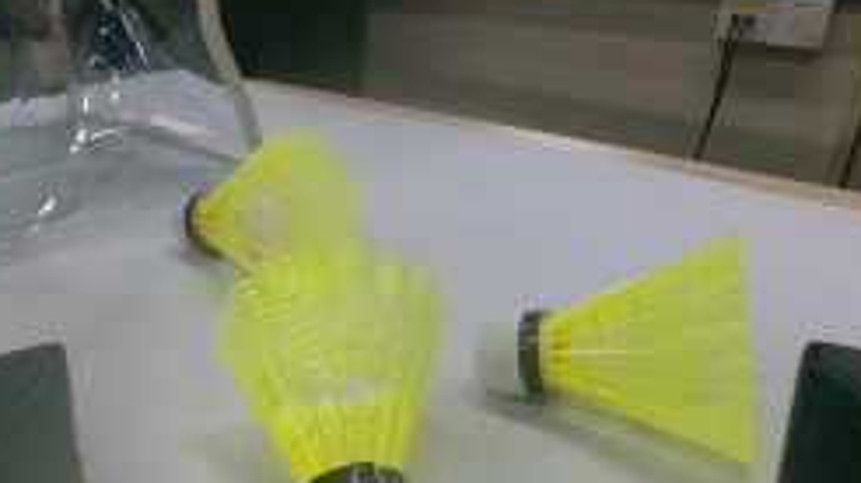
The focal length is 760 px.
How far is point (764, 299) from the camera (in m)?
0.30
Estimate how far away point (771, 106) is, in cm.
128.7
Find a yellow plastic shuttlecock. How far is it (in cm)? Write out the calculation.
Position in the image: (635, 351)
Endpoints: (477, 370), (746, 349)
Size in pixels = √((746 - 477)² + (370 - 349)²) = 270 px
Real size ≈ 7.8 cm
Distance from the camera = focal length × real size / size in pixels = 760 × 7.8 / 270 = 22.0 cm
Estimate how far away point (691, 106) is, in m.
1.36
